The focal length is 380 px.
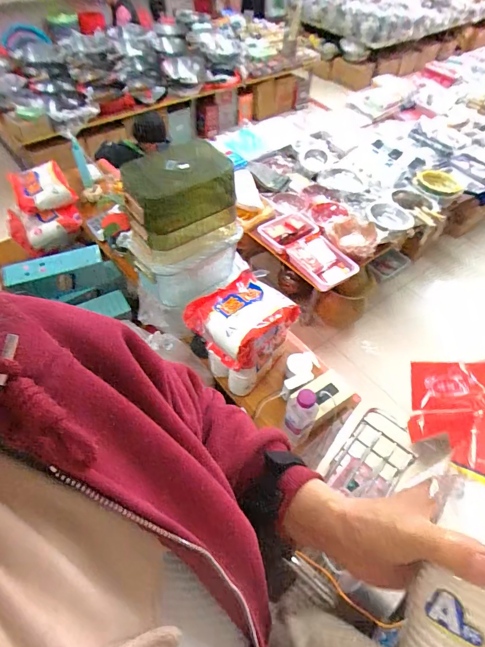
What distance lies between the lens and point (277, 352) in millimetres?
1082

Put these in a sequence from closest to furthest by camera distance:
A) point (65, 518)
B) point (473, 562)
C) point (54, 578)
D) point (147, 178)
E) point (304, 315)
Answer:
point (54, 578)
point (65, 518)
point (473, 562)
point (147, 178)
point (304, 315)

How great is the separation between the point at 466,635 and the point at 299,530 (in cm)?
12.9

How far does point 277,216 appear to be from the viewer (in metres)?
2.297

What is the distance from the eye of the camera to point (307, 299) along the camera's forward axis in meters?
2.382

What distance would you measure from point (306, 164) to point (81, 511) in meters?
2.711

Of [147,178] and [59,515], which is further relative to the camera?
[147,178]

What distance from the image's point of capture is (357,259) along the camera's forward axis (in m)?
2.059

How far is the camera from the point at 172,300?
3.387 feet

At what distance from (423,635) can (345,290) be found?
84.18 inches

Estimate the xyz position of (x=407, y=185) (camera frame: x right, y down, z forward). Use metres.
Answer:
(1.073, -0.895, 2.473)

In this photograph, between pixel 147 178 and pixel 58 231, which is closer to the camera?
pixel 147 178

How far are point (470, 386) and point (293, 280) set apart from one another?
2.183 metres

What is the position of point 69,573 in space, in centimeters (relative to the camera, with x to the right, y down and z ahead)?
(-7.4, 10.6, 16.2)

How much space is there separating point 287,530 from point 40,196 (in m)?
1.522

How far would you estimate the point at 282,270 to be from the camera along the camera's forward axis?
8.029 feet

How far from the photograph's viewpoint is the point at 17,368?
16.1 centimetres

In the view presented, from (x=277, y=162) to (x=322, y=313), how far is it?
1.162 meters

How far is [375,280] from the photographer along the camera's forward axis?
2281 millimetres

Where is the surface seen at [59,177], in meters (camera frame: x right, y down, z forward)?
(-0.711, -0.565, 1.475)

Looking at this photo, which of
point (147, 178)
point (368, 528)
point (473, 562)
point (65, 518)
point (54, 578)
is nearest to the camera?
point (54, 578)

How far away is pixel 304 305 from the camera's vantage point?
7.847 feet

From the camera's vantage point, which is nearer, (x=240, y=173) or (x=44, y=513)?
(x=44, y=513)
